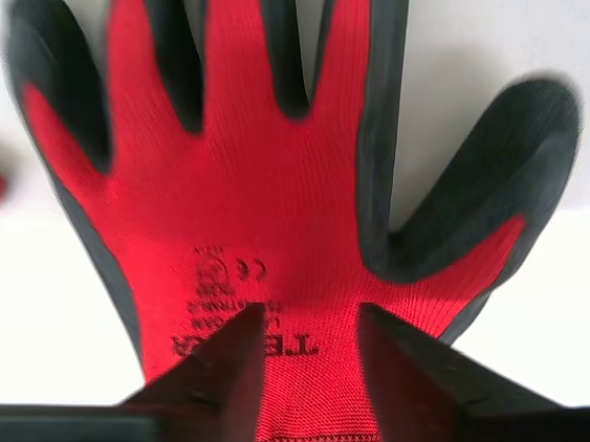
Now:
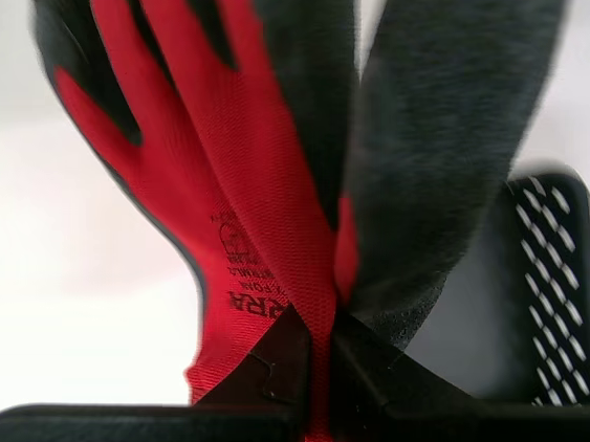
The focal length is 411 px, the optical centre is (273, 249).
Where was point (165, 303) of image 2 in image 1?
out of view
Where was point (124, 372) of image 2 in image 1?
out of view
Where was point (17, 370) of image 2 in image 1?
out of view
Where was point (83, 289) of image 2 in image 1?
out of view
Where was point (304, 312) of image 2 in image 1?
on the gripper
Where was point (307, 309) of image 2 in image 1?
on the gripper
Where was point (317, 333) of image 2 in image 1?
on the gripper
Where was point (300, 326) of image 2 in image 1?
on the gripper
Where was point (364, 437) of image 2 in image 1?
on the gripper
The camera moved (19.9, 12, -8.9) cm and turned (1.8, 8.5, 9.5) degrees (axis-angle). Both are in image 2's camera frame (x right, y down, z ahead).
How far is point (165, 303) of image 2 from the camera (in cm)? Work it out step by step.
In image 1: out of view, so can't triangulate
Depth by eye ≈ 27.9 cm
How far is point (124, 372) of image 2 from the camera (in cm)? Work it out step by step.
In image 1: out of view, so can't triangulate
Depth by eye ≈ 28.1 cm
